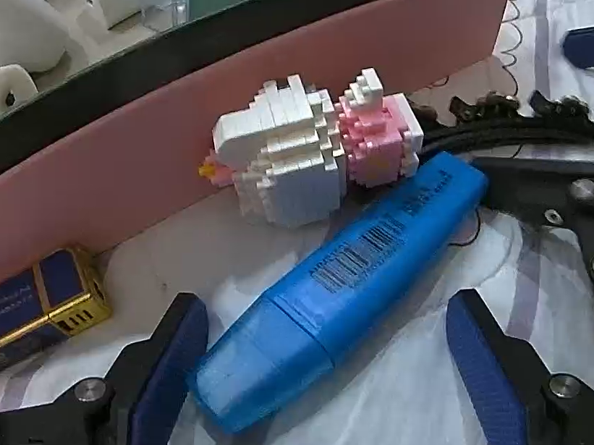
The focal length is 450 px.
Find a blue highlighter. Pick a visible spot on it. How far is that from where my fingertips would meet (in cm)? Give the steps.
Where the fingertips would meet: pixel (322, 301), depth ~ 13.1 cm
Blue highlighter: pixel (344, 286), depth ~ 10.8 cm
Forward = object depth - fingertip depth = 10.8 - 13.1 = -2.3 cm
Right of the fingertips ~ 0.5 cm
Down from the fingertips ~ -1.0 cm
Total distance = sqrt(forward**2 + right**2 + down**2) = sqrt((-2.3)**2 + 0.5**2 + (-1.0)**2) = 2.6 cm
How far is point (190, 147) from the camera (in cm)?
12.2
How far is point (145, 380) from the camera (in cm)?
7.8
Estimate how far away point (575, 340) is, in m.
0.110
